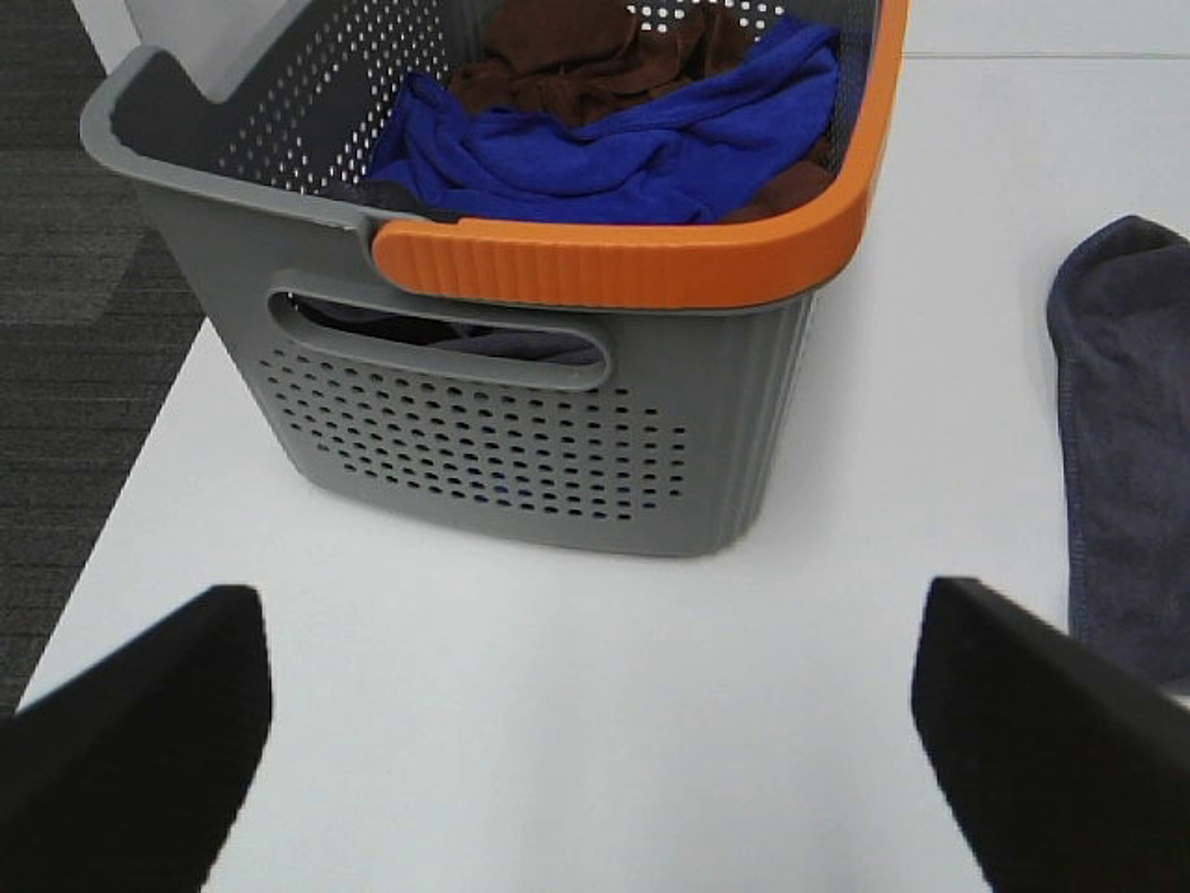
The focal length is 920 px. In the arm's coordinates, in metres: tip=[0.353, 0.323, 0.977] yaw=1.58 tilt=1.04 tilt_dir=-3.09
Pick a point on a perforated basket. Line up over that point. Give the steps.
Perforated basket: pixel (634, 451)
Where the gripper would land: below the picture
Offset right in the picture ≈ 0.009 m
Offset up in the picture ≈ 0.149 m
Picture right, in the arm's axes = (cos(yaw), sin(yaw)) = (cos(1.58), sin(1.58)) = (-0.009, 1.000)
Picture up, in the arm's axes = (-sin(yaw), cos(yaw)) = (-1.000, -0.009)
Move = offset right * picture right + offset up * picture up = 0.009 * (-0.009, 1.000) + 0.149 * (-1.000, -0.009) = (-0.149, 0.008) m
Target = tip + move = (0.353, 0.323) + (-0.149, 0.008) = (0.204, 0.331) m
Length of the move = sqrt((-0.149)^2 + 0.008^2) = 0.149 m
Lined up before the move (within 0.02 m)? 0.149 >= 0.02, so no
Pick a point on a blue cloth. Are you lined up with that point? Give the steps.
Blue cloth: pixel (688, 157)
Where the gripper would land: below the picture
Offset right in the picture ≈ 0.047 m
Offset up in the picture ≈ 0.381 m
Picture right, in the arm's axes = (cos(yaw), sin(yaw)) = (cos(1.58), sin(1.58)) = (-0.009, 1.000)
Picture up, in the arm's axes = (-sin(yaw), cos(yaw)) = (-1.000, -0.009)
Move = offset right * picture right + offset up * picture up = 0.047 * (-0.009, 1.000) + 0.381 * (-1.000, -0.009) = (-0.381, 0.044) m
Target = tip + move = (0.353, 0.323) + (-0.381, 0.044) = (-0.028, 0.367) m
Length of the move = sqrt((-0.381)^2 + 0.044^2) = 0.384 m
Lined up (within 0.02 m)? 0.384 >= 0.02, so no
